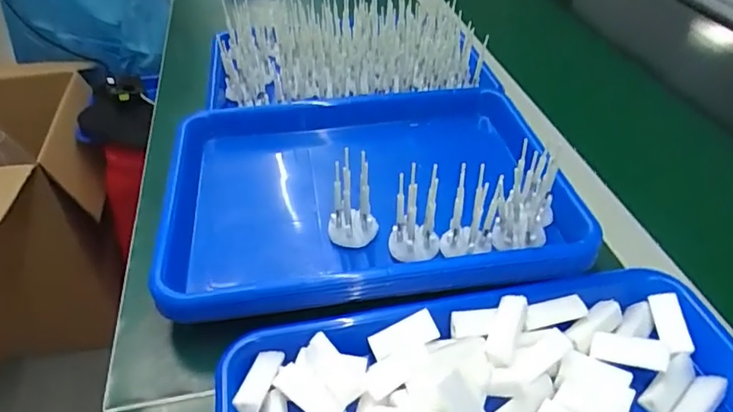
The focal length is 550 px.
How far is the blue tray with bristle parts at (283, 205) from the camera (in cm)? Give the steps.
Edge pixels: (148, 279), (598, 222)
True size: about 38.9 cm
Apparent size = sqrt((598 - 148)^2 + (279 - 222)^2) = 454 px
Distance from the camera = focal length * true size / apparent size = 550 * 38.9 / 454 = 47.1 cm
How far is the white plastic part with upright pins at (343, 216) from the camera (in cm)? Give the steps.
Edge pixels: (361, 151), (351, 248)
True size: about 7.4 cm
Apparent size = sqrt((361 - 351)^2 + (248 - 151)^2) = 98 px
Distance from the camera = focal length * true size / apparent size = 550 * 7.4 / 98 = 41.5 cm
